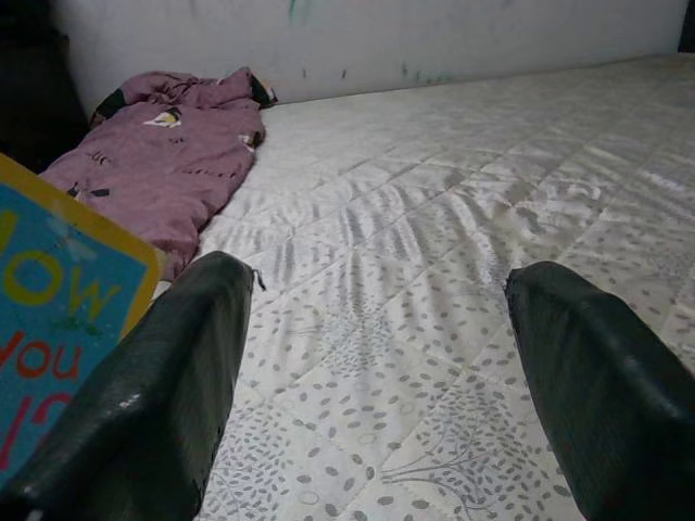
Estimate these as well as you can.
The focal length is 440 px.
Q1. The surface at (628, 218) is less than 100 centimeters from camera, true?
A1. Yes

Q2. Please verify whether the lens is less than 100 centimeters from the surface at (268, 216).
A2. Yes

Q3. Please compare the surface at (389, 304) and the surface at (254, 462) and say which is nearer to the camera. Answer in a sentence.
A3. It's the surface at (254, 462).

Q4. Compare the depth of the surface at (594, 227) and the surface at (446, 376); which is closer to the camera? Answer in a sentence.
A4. It's the surface at (446, 376).

